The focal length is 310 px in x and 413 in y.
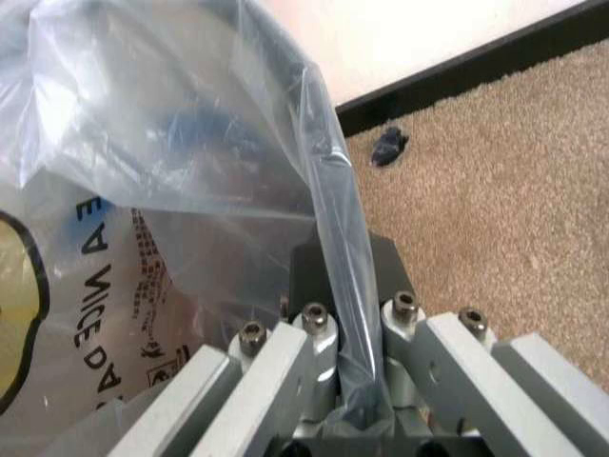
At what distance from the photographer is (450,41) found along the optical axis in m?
0.41

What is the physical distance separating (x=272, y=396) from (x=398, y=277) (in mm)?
58

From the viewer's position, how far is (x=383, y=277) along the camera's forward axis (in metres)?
0.10

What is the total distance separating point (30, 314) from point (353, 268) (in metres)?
0.17

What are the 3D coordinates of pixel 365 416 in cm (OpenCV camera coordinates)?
(1.9, 4.1, 9.0)

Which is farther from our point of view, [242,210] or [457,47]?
[457,47]

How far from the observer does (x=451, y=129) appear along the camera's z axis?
1.430ft

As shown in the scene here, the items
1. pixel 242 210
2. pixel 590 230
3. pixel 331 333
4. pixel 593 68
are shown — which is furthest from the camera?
pixel 593 68

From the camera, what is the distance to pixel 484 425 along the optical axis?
6.2cm

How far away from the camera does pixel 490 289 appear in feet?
1.13

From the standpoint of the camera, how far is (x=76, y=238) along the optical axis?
170 mm

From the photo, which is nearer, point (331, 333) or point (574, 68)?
point (331, 333)

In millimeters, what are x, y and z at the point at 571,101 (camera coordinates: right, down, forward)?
(340, -122, 386)

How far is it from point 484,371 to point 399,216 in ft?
1.21

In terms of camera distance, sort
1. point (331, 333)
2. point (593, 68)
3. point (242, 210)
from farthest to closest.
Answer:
point (593, 68)
point (242, 210)
point (331, 333)

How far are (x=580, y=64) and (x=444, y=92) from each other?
0.533ft

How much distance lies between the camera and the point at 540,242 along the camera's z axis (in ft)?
1.13

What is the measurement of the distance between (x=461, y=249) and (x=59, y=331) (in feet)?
1.27

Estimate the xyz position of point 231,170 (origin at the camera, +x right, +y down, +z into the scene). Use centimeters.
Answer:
(-3.7, -2.4, 16.5)

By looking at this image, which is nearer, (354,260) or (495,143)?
(354,260)

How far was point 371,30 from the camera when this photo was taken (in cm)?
39.4

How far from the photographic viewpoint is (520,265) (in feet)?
1.12

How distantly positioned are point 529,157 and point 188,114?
1.339ft
